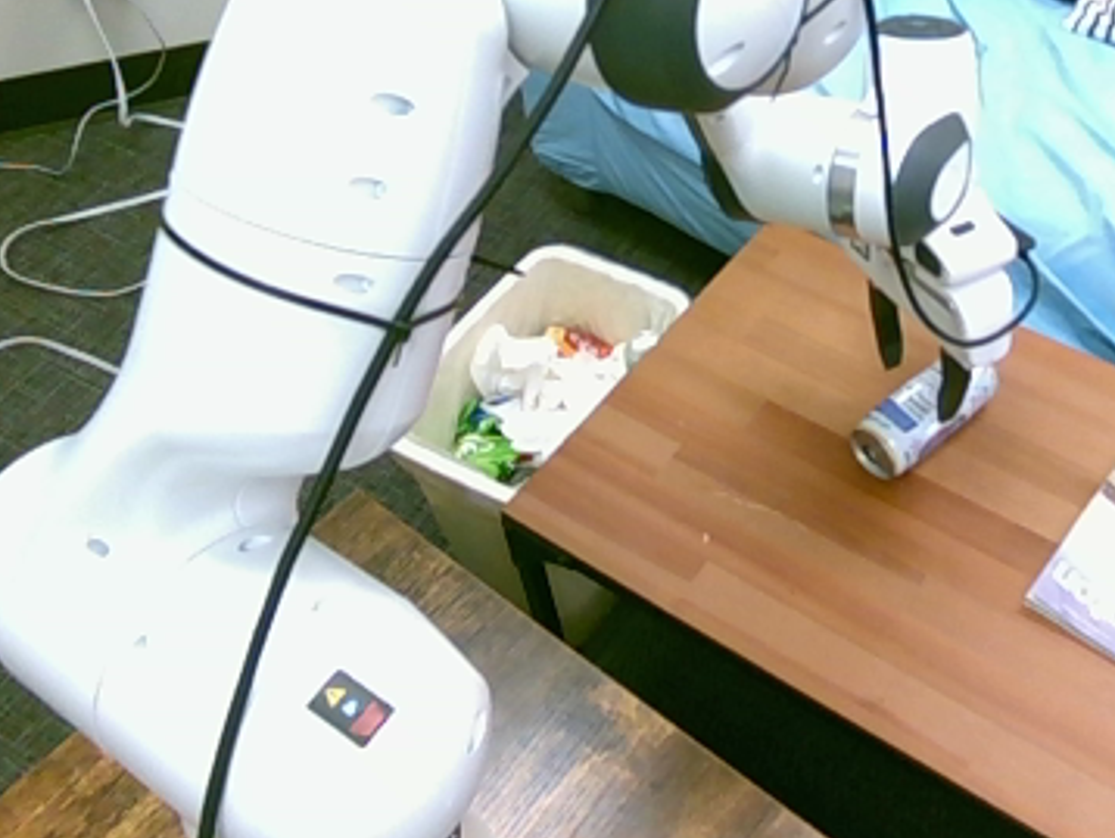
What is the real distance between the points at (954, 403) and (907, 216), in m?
0.262
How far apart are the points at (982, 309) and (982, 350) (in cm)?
3.5
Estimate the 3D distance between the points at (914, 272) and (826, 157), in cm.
19.4
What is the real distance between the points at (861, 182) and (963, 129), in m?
0.090
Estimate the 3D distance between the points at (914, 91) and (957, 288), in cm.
16.1
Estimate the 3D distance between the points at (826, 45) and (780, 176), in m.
0.221
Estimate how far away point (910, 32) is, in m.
0.876
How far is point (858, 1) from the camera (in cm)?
64.8
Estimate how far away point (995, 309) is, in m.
0.944
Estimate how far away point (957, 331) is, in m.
0.968
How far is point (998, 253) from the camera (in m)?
0.931
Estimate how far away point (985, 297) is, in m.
0.938
